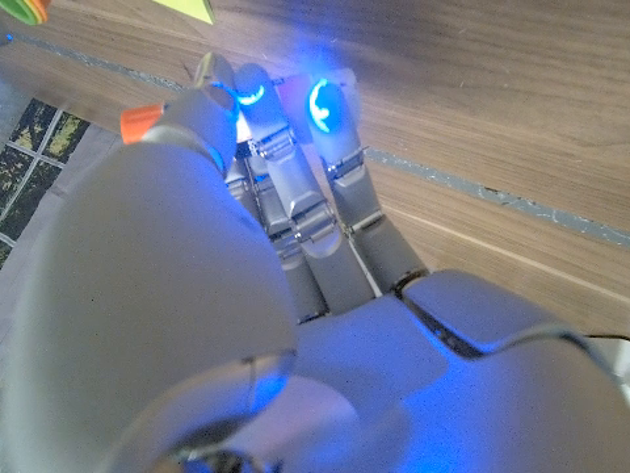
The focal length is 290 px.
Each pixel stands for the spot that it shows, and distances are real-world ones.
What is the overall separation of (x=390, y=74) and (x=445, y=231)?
208mm

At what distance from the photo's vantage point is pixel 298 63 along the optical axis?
0.721 feet

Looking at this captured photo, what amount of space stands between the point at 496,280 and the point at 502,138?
26.3cm

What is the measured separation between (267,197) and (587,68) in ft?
0.515

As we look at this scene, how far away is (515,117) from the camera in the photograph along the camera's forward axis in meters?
0.180

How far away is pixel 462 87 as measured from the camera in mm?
178

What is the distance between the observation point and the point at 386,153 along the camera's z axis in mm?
266

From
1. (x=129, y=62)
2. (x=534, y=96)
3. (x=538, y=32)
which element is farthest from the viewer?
(x=129, y=62)

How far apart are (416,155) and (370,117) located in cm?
5.0

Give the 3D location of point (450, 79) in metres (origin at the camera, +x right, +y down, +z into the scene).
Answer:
(0.079, -0.084, 0.176)

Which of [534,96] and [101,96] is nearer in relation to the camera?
[534,96]

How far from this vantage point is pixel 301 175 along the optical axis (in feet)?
0.387

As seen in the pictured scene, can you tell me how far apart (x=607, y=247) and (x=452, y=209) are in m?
0.116

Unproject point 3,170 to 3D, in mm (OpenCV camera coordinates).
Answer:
(-803, -157, 728)

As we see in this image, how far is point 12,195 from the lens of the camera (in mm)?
703

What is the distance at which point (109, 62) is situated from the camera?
1.185ft

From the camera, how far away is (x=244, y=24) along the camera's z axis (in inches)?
8.25

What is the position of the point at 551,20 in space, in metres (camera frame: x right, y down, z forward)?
(0.101, -0.085, 0.132)

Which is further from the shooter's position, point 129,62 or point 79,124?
point 79,124

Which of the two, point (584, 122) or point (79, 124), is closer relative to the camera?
point (584, 122)

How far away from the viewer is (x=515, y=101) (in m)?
0.172

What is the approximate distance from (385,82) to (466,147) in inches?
2.92

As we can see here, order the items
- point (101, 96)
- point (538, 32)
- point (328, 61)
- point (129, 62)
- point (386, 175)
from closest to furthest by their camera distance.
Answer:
point (538, 32) → point (328, 61) → point (386, 175) → point (129, 62) → point (101, 96)
